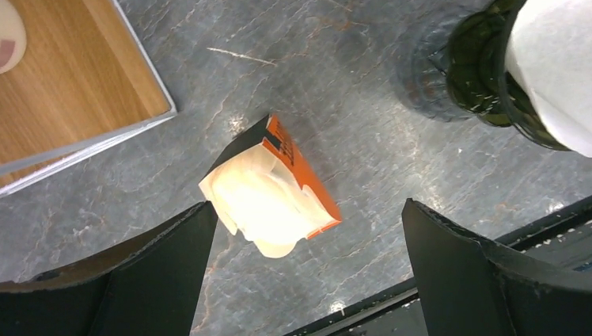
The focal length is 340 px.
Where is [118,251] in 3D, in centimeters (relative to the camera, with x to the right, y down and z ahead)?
(-4.7, 2.2, 9.2)

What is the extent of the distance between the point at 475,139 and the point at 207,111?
0.288 metres

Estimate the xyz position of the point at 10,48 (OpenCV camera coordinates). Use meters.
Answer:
(-0.242, -0.101, 0.299)

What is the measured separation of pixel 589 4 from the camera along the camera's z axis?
151mm

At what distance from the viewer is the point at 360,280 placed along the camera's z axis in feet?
1.341

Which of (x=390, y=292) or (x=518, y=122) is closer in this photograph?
(x=518, y=122)

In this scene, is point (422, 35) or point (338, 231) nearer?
point (422, 35)

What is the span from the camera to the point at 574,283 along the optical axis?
6.1 centimetres

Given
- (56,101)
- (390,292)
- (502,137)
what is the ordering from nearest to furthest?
(56,101), (502,137), (390,292)

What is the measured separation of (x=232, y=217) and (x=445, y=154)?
0.808 ft

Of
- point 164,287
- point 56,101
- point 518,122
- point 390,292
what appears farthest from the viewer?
point 390,292

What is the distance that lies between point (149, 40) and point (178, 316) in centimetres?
29.6

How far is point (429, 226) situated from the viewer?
115mm

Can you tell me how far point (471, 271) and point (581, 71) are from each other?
140mm

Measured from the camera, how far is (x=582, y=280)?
6.4cm

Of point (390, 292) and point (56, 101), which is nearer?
point (56, 101)

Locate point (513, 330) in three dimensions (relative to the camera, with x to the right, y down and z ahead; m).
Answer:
(0.044, 0.033, 0.067)

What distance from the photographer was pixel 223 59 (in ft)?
1.106

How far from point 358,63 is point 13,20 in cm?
30.8

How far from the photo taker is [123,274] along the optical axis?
7.9 centimetres

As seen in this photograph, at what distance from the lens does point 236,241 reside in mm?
389

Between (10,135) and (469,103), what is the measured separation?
0.415m

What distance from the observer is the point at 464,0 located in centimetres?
32.9
